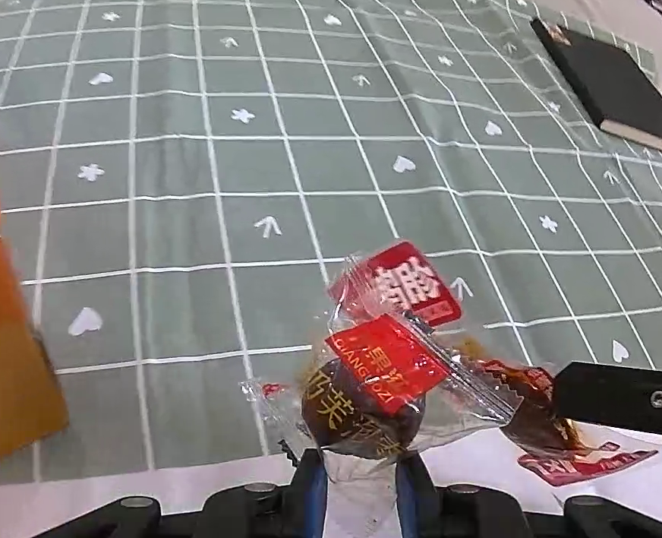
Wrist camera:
d_depth(the black notebook at (x=616, y=85), the green checked cloth at (x=288, y=127)) ... 167 millimeters
distance from camera to the spot at (x=11, y=106) ... 320 millimeters
the red label at (x=410, y=280) vs the spot at (x=601, y=264) nearer ... The red label at (x=410, y=280)
farthest of the spot at (x=155, y=425) and the wrapped dark snack at (x=357, y=409) ... The spot at (x=155, y=425)
the spot at (x=60, y=297) depth from viewpoint ... 244 millimeters
the spot at (x=444, y=74) vs the spot at (x=18, y=369) nearer ... The spot at (x=18, y=369)
